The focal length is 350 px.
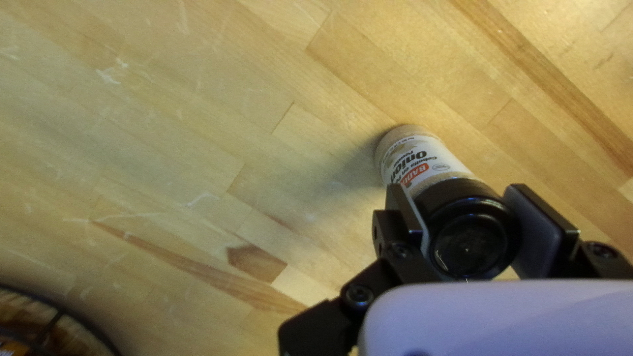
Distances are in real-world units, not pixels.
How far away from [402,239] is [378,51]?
0.135 metres

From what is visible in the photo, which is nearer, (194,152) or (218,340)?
(194,152)

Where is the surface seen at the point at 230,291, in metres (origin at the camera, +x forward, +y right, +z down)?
(0.294, -0.072, 0.091)

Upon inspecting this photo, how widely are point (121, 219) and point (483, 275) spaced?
24.9cm

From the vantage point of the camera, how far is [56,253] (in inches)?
10.93

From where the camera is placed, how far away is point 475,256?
14.2 centimetres

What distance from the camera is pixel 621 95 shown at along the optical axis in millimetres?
224

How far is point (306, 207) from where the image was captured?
25.9 centimetres

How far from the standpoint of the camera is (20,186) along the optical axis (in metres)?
0.252

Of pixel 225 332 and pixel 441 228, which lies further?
pixel 225 332

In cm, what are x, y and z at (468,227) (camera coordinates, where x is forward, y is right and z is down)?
(13.8, 6.1, 1.7)

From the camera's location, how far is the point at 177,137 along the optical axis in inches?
9.29

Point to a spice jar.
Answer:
[421, 157]

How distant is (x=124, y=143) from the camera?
0.238 meters

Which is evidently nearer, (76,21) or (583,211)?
(76,21)

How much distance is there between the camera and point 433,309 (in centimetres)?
7.5

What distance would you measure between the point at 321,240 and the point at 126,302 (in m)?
0.181

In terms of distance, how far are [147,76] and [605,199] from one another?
333mm
